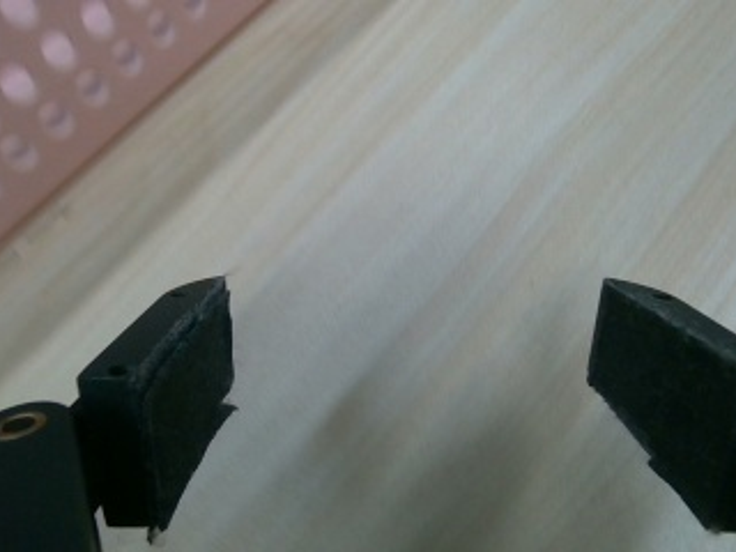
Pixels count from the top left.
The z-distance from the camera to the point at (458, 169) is 15.6 centimetres.
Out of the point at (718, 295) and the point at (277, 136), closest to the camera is the point at (718, 295).
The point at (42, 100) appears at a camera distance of 14.9 centimetres.
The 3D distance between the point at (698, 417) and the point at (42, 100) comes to 18.1 centimetres.
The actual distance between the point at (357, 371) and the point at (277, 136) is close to 8.6 centimetres.
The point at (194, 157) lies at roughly 17.3 centimetres from the camera.
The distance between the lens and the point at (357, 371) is 13.7 centimetres.
